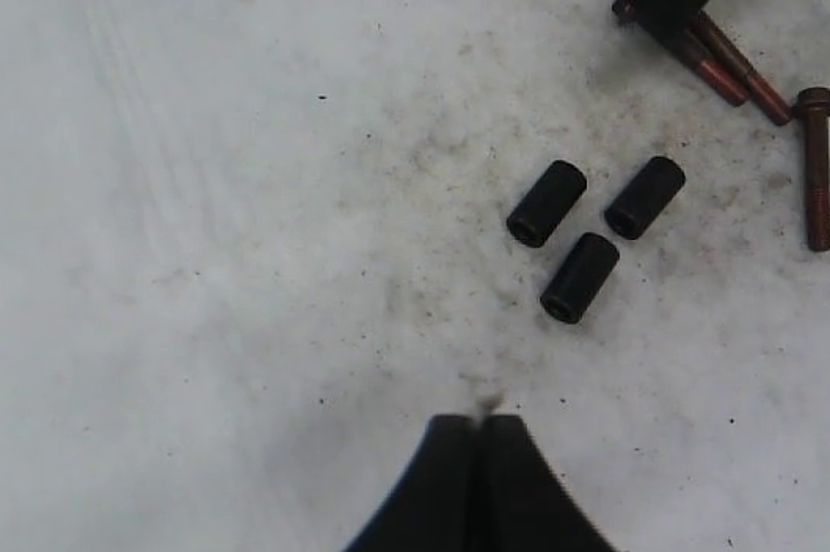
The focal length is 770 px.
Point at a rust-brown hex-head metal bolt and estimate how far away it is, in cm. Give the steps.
Position in the image: (816, 105)
Edge pixels: (808, 246), (817, 87)
Size in the image = √((817 - 808)² + (246 - 87)²) = 159 px
Physical size ≈ 7.2 cm
Distance from the camera = focal length · physical size / size in the image = 770 · 7.2 / 159 = 34.9 cm
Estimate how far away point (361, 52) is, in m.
0.318
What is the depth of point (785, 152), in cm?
35.2
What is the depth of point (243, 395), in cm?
27.1
